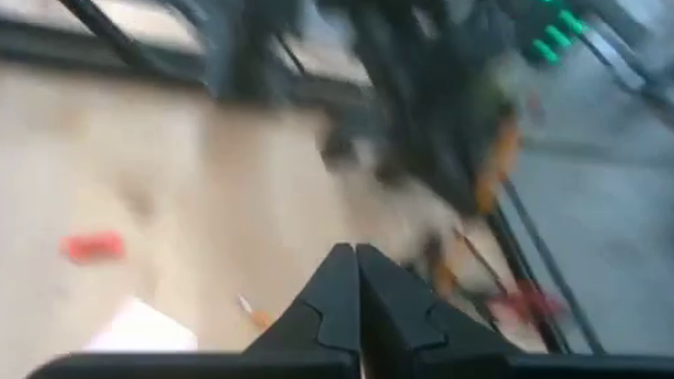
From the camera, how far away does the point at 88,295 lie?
381 mm

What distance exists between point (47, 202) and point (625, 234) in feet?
9.20

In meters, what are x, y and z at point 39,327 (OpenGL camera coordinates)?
(-0.257, -0.119, -0.349)

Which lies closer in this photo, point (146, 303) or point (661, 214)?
point (146, 303)

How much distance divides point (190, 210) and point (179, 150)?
0.09 meters

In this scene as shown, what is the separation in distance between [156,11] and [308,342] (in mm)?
718

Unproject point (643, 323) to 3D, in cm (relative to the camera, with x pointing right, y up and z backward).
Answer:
(141.8, -62.4, -209.2)

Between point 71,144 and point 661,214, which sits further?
point 661,214

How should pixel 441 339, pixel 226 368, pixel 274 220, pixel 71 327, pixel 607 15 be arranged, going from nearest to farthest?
pixel 226 368, pixel 441 339, pixel 71 327, pixel 274 220, pixel 607 15

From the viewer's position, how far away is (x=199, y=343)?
1.305 feet

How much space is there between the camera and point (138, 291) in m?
0.40

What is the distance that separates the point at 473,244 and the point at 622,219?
240.1 cm

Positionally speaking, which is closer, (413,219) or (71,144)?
(71,144)

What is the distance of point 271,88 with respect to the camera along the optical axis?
62.2cm

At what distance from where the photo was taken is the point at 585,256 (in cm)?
222.8

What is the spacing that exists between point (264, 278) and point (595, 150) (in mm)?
3081

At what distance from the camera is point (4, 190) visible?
0.41 m

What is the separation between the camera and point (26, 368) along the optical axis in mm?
328

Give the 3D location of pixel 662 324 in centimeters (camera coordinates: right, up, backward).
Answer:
(153.3, -64.2, -213.9)

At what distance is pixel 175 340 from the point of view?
383 millimetres

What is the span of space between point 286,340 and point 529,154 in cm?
279.8

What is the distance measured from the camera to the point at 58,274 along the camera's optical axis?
0.38 m

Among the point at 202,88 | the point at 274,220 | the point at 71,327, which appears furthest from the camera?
the point at 202,88
